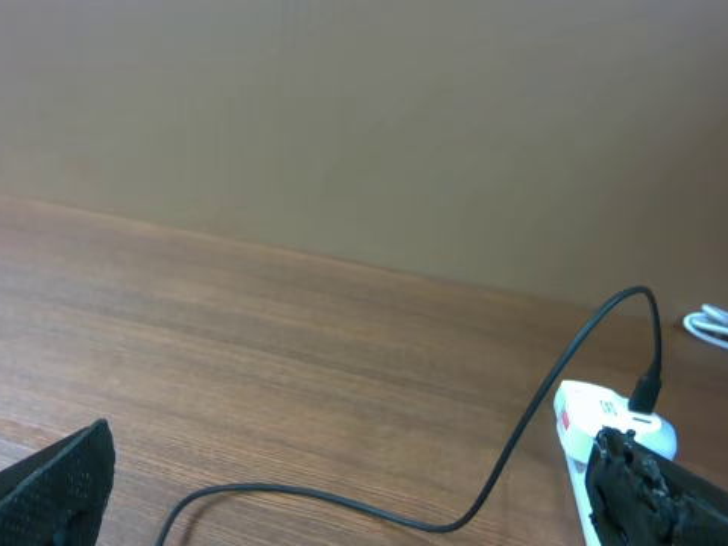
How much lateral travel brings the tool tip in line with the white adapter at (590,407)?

16.1 cm right, roughly.

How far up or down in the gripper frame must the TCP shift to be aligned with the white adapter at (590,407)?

The gripper should go 15.1 cm down.

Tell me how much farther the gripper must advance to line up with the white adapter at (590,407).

Something like 19.4 cm.

